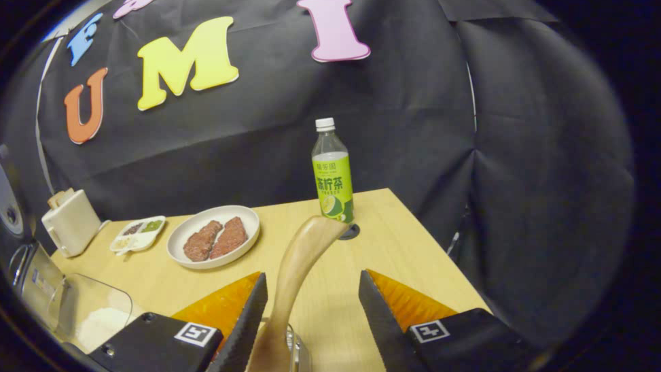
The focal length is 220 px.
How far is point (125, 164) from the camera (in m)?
0.534
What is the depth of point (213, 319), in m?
0.084
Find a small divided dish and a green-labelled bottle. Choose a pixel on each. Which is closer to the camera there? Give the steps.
Small divided dish: pixel (137, 233), depth ≈ 42.9 cm
Green-labelled bottle: pixel (332, 176), depth ≈ 34.1 cm
Depths: 34.1 < 42.9
Closer: green-labelled bottle
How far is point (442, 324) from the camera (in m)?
0.062
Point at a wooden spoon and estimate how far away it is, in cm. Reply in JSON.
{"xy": [297, 266], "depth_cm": 13.9}
